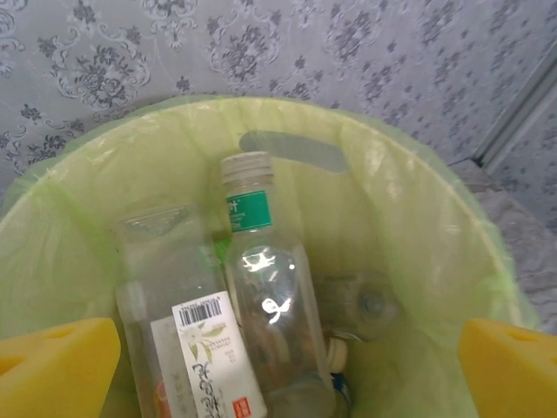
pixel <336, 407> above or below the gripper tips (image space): Below
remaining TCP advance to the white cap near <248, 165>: 7 inches
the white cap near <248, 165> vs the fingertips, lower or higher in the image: Higher
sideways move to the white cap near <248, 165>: Left: 1 inch
